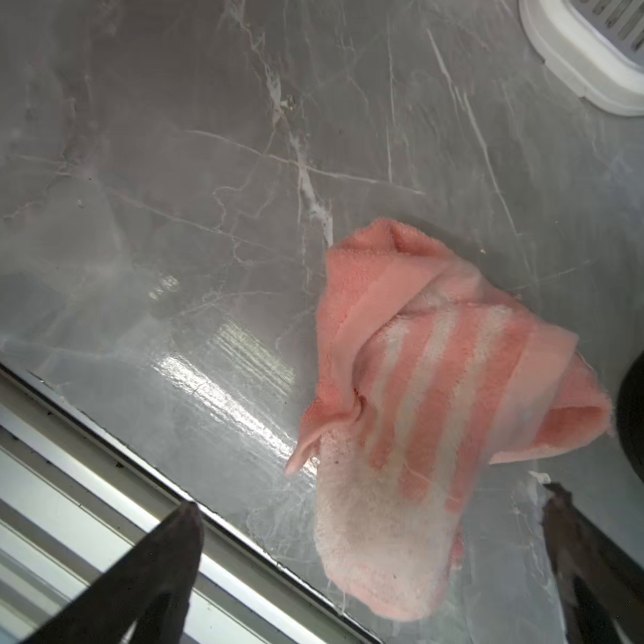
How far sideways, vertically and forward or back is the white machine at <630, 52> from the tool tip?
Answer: Right 138 millimetres, up 119 millimetres, forward 174 millimetres.
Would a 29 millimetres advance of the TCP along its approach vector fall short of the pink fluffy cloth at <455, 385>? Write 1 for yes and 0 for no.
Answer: 1
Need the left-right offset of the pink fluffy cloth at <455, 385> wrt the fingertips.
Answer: Right 32 millimetres.
